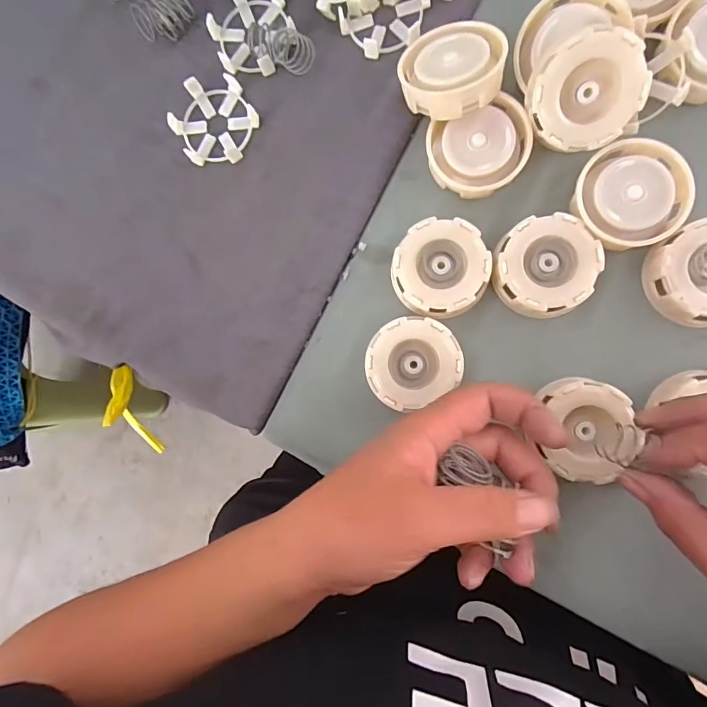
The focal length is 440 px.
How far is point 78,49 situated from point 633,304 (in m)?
0.431

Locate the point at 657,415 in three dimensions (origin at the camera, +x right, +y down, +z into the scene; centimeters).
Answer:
(14.7, 3.0, 21.1)

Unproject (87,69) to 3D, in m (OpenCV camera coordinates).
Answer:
(-0.195, -0.209, 0.320)

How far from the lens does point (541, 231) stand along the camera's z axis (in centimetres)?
26.8

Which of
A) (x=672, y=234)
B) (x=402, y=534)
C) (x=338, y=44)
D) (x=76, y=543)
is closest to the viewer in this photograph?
(x=402, y=534)

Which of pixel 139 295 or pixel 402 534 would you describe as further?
pixel 139 295

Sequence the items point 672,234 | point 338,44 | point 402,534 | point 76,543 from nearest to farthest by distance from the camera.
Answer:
point 402,534, point 672,234, point 338,44, point 76,543

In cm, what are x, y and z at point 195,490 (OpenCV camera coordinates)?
(-37.3, 32.4, 103.1)

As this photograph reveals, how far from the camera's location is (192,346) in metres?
0.307

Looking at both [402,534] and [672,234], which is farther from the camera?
[672,234]

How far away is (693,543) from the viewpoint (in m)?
0.193

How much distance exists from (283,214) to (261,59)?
104 millimetres

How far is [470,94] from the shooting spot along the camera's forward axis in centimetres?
25.9

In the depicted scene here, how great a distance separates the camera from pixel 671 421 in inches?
8.15

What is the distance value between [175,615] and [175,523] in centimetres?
89.4

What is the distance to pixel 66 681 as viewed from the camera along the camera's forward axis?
220 millimetres

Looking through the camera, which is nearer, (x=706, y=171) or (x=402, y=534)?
(x=402, y=534)

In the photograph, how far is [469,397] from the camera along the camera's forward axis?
222 mm

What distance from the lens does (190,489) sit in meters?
1.025

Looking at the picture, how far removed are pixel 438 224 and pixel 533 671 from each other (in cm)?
24.9

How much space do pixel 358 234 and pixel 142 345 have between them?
172mm

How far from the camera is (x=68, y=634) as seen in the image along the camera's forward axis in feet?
0.780

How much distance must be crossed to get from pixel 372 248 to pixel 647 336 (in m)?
0.188
